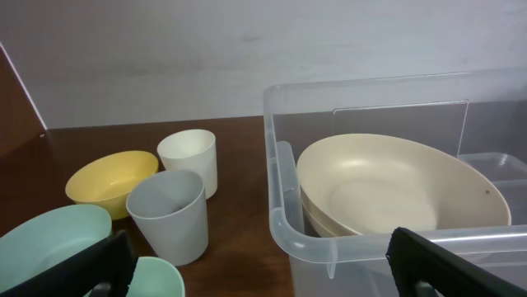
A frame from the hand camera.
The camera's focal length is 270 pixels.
[request] Give the lateral move that would center the gripper on the cup at (165, 201). A rough figure will do. Tell me briefly.
[reply] For the cup at (165, 201): 110 millimeters to the left.
[request] In this picture, the yellow bowl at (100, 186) is left of the gripper or right? Tell me briefly.
[reply] left
[request] gripper pushed 200 millimeters where it points... still short of the yellow bowl?
[reply] yep
[request] How far forward, along the gripper's axis, is the cup at (165, 201) from the tips of the jaws? A rough figure will do. Tell me briefly.
[reply] 171 millimeters more.
